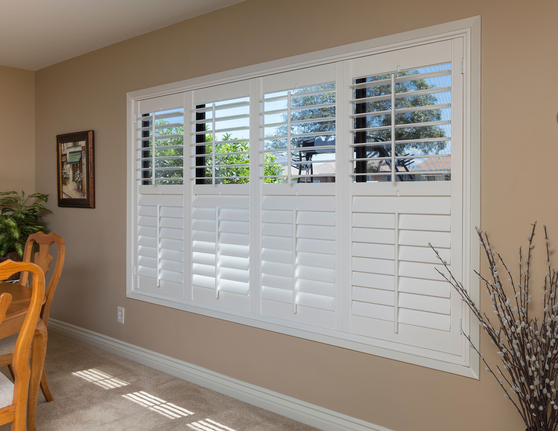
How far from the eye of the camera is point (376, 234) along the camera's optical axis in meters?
2.15

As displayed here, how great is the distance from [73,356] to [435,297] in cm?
299

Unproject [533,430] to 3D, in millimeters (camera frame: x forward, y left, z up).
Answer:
(1633, -1028, -867)

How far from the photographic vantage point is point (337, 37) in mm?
2270

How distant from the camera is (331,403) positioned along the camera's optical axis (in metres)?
2.31

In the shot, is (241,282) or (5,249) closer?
(241,282)

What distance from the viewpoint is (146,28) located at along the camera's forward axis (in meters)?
3.14

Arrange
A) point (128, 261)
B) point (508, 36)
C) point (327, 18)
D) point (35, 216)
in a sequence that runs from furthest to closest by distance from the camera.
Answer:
point (35, 216) > point (128, 261) > point (327, 18) > point (508, 36)

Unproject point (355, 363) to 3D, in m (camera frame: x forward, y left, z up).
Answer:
(2.22, -0.42, -0.81)

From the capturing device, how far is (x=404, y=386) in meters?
2.06

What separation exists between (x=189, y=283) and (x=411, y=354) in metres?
1.63

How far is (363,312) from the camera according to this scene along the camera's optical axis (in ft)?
7.16

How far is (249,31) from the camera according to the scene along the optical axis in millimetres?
2627

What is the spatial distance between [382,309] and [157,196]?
1.93m

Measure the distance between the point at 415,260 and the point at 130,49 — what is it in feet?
9.25

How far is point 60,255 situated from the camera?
2.65m

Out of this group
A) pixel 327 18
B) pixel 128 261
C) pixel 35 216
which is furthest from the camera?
pixel 35 216

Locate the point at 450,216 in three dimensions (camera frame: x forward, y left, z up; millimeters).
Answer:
(1938, -820, -7)

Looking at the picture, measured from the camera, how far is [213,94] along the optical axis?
2818mm

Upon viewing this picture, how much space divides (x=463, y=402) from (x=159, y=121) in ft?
8.99

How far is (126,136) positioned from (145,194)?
1.76ft

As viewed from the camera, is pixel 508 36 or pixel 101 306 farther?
pixel 101 306

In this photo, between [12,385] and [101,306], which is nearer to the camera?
[12,385]
